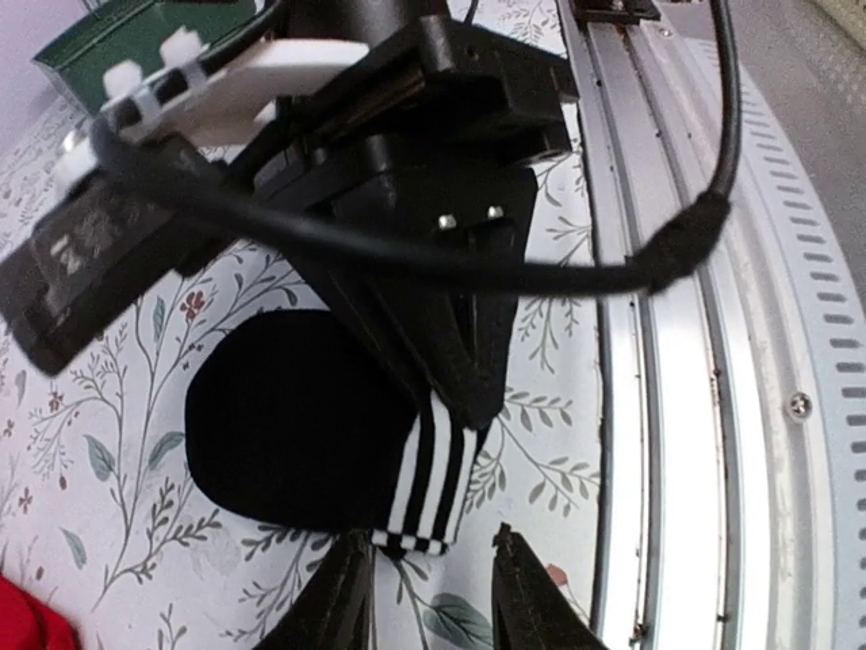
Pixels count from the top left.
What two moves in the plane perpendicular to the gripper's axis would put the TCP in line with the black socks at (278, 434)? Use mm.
Left 56 millimetres and down 21 millimetres.
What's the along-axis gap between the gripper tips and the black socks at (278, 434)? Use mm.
65 millimetres.
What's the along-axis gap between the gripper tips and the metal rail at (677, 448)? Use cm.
4 centimetres.
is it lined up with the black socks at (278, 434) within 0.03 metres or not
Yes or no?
No.
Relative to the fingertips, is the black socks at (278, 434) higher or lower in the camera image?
Higher.
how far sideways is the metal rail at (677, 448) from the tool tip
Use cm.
Right 8 centimetres.
